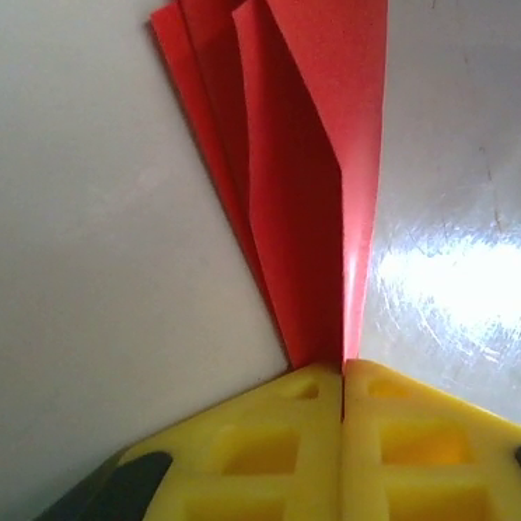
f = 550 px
Q1. how do i move the hand so it points straight at the paper near x=307, y=91, left/right and up/down
Measure in mm.
A1. 5 mm to the left; 52 mm up.

Q2. Depth of the paper near x=307, y=91 from the viewer in mm?
A2. 73 mm.

